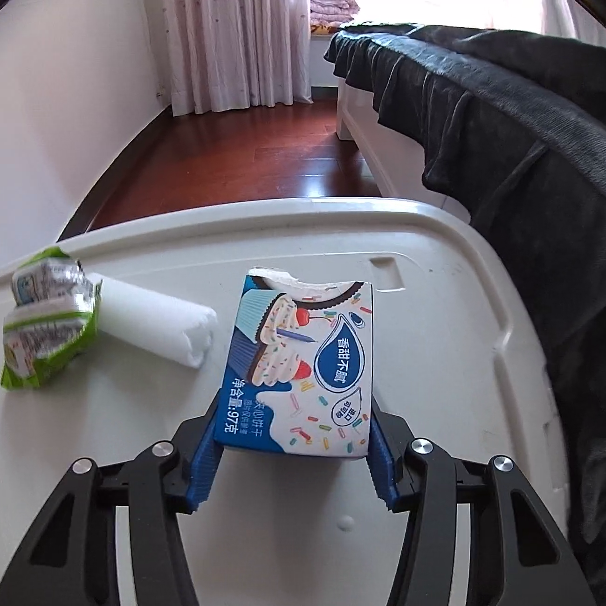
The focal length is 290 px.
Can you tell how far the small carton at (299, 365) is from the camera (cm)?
Close to 10.1 cm.

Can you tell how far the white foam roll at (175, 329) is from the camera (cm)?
Close to 14.4 cm.

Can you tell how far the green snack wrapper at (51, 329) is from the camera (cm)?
Close to 11.7 cm.

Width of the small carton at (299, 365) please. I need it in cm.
Probably around 5.2 cm.

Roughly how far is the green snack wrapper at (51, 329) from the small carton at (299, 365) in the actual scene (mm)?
Straight line: 139 mm.

